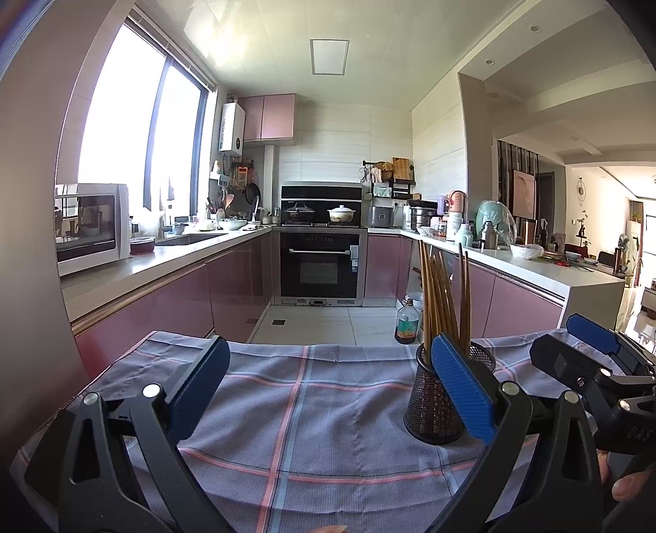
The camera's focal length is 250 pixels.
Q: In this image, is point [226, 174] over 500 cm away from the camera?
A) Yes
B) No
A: B)
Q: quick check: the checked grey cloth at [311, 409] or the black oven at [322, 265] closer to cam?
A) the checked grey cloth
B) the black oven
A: A)
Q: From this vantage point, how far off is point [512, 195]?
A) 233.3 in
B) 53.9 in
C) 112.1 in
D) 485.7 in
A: C)
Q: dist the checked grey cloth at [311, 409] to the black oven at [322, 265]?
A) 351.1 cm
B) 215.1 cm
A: B)
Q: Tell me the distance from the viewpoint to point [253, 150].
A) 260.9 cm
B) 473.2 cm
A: A)
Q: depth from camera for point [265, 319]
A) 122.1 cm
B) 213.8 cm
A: B)
